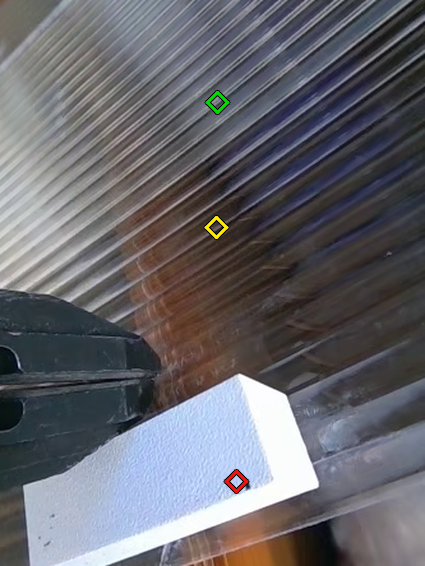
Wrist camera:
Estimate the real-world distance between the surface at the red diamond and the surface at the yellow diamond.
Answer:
7.8 centimetres
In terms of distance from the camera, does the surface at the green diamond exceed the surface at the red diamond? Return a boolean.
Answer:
true
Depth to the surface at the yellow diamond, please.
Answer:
14.3 centimetres
